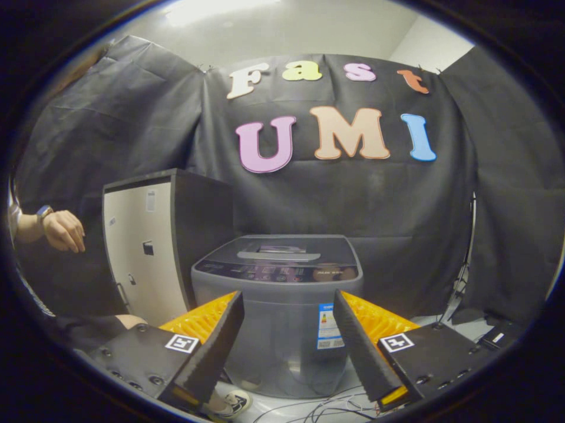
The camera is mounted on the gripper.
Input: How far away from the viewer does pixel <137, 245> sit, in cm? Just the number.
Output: 40.0
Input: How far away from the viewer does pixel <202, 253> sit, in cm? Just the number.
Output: 48.5
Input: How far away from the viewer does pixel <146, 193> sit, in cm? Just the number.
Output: 38.2
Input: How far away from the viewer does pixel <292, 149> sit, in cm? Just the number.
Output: 78.5
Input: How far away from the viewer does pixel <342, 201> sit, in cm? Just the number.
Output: 76.0
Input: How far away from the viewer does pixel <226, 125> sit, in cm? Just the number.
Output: 87.9
